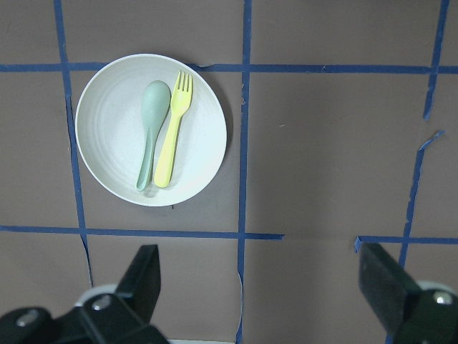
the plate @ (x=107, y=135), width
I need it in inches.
Around 7.8 in, I'd say.
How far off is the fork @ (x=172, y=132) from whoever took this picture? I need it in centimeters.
I'd estimate 45.1 cm.
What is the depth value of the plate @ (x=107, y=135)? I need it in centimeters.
Around 46.4 cm.
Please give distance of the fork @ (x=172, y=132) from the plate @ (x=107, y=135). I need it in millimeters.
My estimate is 93 mm.
